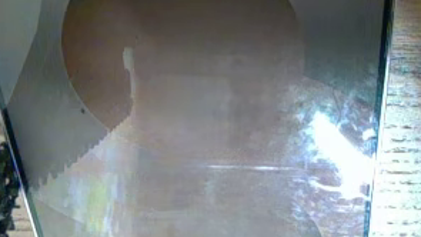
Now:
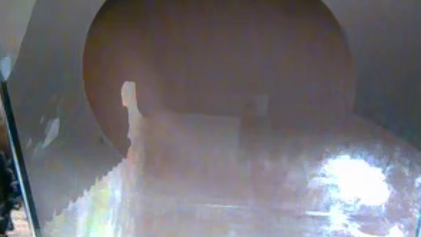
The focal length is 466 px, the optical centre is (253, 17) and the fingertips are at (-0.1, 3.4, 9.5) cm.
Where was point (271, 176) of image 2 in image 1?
[237, 135]
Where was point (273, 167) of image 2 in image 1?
[238, 127]
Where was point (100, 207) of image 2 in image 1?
[89, 173]
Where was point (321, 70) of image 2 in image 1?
[277, 40]
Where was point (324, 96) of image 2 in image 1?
[278, 61]
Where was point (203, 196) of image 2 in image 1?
[178, 159]
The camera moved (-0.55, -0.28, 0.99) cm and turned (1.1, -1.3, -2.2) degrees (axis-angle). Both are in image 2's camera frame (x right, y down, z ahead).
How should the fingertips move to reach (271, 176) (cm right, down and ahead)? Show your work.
In image 1: (237, 135)
Lens distortion: small
Corrected for the turn = (237, 135) rotated by (-1.1, 1.3, 2.2) degrees = (243, 144)
Disparity in y = 144 - 176 = -32 px
Pixels from centre = 144 - 17 = 127 px
Depth = (focal length * move down - pixels from centre * move ahead) / disparity = (466 * (-0.28) - 127 * 0.99) / (-32) = (-130.48 - 125.73) / (-32) = -256.21 / (-32) = 8.0 cm
Right of the camera = (x - centre x) * depth / focal length = (271 - 253) * 8.0 / 466 = 0.3 cm
Down from the camera = (y - centre y) * depth / focal length = (176 - 17) * 8.0 / 466 = 2.7 cm
Offset = (right, down, depth) - fingertips = (0.3, 2.7, 8.0) - (-0.1, 3.4, 9.5) = (0.4, -0.7, -1.5) cm
Would closing now pinch that exact spot? maybe
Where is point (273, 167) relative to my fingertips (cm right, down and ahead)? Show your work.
In image 1: (238, 127)
Lens distortion: small
Corrected for the turn = (238, 127) rotated by (-1.1, 1.3, 2.2) degrees = (244, 136)
Disparity in y = 136 - 167 = -31 px
Pixels from centre = 136 - 17 = 119 px
Depth = (focal length * move down - pixels from centre * move ahead) / disparity = (466 * (-0.28) - 119 * 0.99) / (-31) = (-130.48 - 117.81) / (-31) = -248.29 / (-31) = 8.0 cm
Right of the camera = (x - centre x) * depth / focal length = (273 - 253) * 8.0 / 466 = 0.3 cm
Down from the camera = (y - centre y) * depth / focal length = (167 - 17) * 8.0 / 466 = 2.6 cm
Offset = (right, down, depth) - fingertips = (0.3, 2.6, 8.0) - (-0.1, 3.4, 9.5) = (0.4, -0.8, -1.5) cm
Would closing now pinch that exact spot? maybe
